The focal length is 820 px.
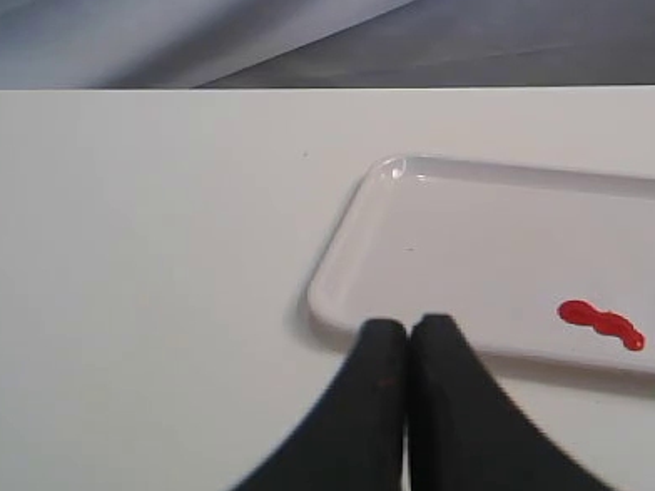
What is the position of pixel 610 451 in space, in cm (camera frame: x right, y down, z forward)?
(12.2, 8.9, 35.5)

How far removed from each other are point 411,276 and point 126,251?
0.572ft

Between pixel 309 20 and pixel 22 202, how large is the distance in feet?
2.06

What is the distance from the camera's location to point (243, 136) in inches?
25.02

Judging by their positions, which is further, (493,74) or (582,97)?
(493,74)

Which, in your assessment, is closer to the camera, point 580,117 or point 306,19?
point 580,117

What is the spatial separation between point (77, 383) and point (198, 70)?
78.4 centimetres

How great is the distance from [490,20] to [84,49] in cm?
54.0

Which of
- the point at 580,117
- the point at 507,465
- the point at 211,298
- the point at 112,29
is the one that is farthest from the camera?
the point at 112,29

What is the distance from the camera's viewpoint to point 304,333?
43.6 centimetres

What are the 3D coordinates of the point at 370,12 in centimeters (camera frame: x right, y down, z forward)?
(5.7, -31.4, 109.1)

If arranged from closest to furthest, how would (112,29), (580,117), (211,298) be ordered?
(211,298) < (580,117) < (112,29)

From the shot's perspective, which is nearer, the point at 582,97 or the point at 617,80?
the point at 582,97

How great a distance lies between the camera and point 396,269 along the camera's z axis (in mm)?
474

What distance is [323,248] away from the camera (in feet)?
1.64

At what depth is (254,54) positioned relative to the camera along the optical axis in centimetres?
113.2

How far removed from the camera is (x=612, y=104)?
0.65 meters

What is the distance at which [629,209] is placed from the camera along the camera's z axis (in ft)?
1.68

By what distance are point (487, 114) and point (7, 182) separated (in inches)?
14.04

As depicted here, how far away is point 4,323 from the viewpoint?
46.1 centimetres

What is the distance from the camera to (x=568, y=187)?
0.54 meters

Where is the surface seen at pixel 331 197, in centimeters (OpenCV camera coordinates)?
(0.3, -3.2, 54.9)

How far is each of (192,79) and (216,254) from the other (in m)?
0.69
